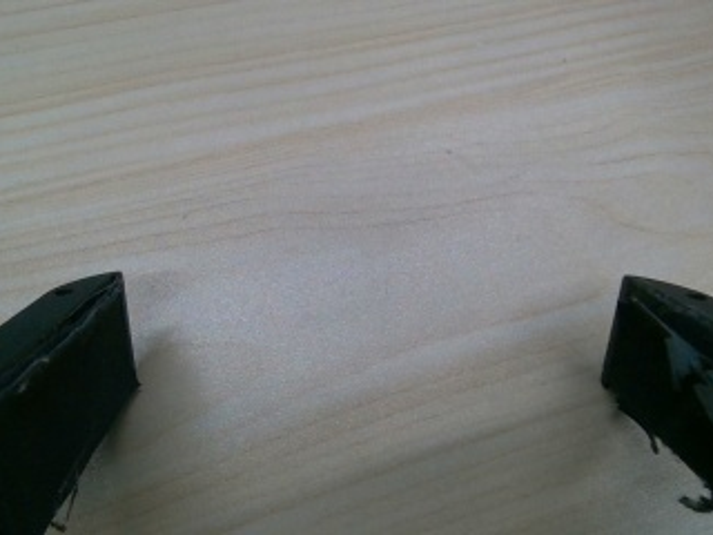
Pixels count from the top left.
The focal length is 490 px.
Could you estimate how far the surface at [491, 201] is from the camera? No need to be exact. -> 5 inches
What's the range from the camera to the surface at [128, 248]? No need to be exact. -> 4 inches
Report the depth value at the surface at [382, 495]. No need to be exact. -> 4 inches
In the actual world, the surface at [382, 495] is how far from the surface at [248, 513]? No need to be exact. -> 1 inch
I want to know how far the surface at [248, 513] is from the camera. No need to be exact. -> 3 inches
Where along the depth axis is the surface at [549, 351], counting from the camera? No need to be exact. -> 4 inches
